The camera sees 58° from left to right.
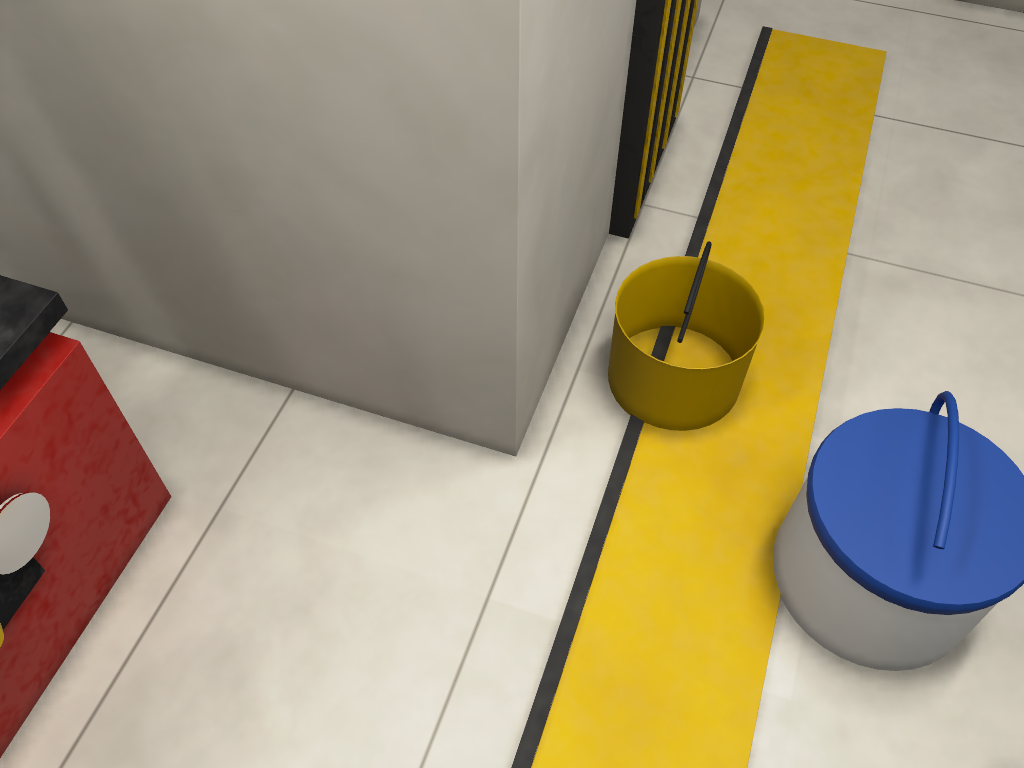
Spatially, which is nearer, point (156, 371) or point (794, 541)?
point (794, 541)

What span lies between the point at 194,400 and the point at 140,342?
21.3 centimetres

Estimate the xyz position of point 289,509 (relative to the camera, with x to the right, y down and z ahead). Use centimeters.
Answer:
(-42.9, 24.2, 178.6)

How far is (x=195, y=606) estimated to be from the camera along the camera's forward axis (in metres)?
1.668

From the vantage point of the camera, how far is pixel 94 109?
147.2 centimetres

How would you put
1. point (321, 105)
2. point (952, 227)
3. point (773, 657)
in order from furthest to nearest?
1. point (952, 227)
2. point (773, 657)
3. point (321, 105)

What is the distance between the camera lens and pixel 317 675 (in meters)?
1.594

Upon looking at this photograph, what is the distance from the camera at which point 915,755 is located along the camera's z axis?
4.979 ft

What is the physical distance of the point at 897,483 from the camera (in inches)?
59.05

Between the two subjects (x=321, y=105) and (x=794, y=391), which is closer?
(x=321, y=105)

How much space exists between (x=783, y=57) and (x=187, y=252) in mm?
1807

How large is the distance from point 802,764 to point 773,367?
814 mm

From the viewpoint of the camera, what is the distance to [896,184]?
7.679 ft

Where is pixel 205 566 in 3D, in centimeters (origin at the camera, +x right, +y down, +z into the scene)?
(-56.7, 33.8, 171.5)

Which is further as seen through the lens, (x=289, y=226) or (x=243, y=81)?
(x=289, y=226)

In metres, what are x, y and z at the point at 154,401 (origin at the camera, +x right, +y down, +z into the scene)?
(-0.747, 0.037, 1.937)

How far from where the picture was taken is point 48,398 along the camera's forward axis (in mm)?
1384

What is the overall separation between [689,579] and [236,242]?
1010 mm

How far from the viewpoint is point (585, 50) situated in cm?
145.2

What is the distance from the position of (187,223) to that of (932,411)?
4.356ft

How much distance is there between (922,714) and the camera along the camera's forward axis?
1.557 metres

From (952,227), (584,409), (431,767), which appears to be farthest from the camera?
(952,227)

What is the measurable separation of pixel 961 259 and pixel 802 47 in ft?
2.845
